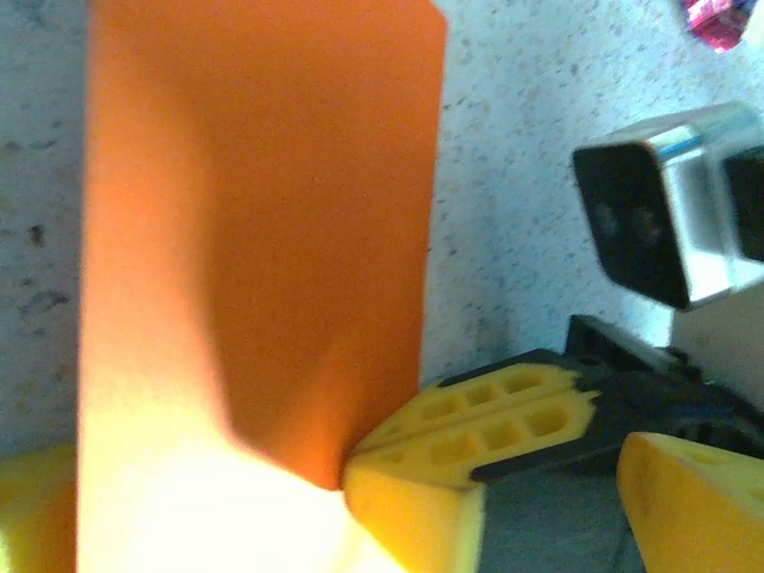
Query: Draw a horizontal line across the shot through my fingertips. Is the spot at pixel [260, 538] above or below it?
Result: Below.
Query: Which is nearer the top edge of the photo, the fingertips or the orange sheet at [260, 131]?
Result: The orange sheet at [260, 131].
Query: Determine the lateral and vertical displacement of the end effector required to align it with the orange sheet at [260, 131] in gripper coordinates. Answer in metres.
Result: 0.027 metres left, then 0.058 metres up.
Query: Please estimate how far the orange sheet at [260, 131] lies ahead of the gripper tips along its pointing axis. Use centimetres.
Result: 3.1 centimetres.
